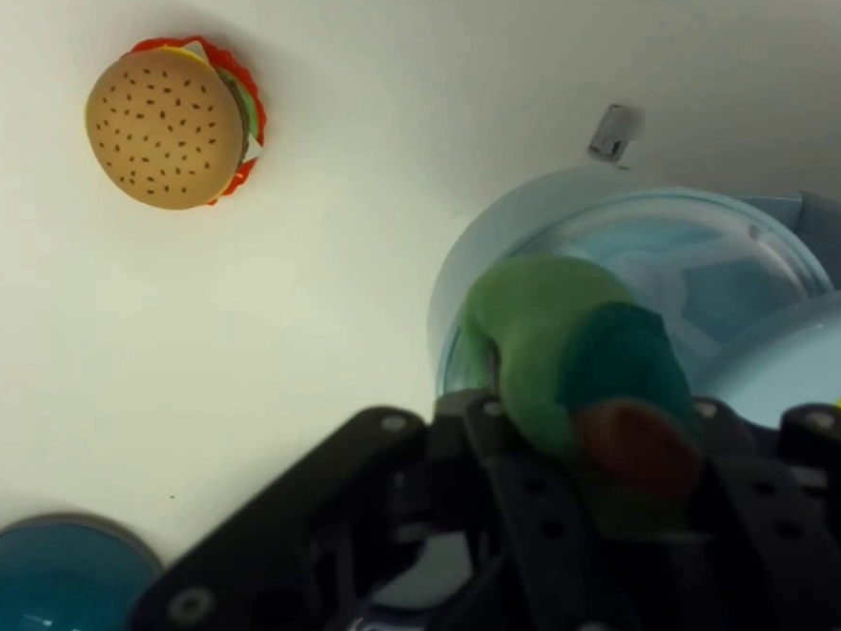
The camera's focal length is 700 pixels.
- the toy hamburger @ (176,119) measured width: 81 mm.
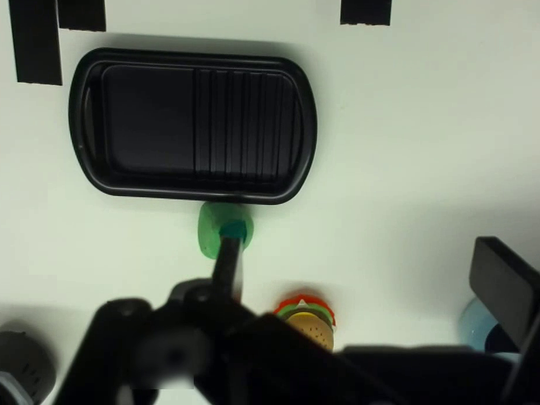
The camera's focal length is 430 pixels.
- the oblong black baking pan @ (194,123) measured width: 154 mm.
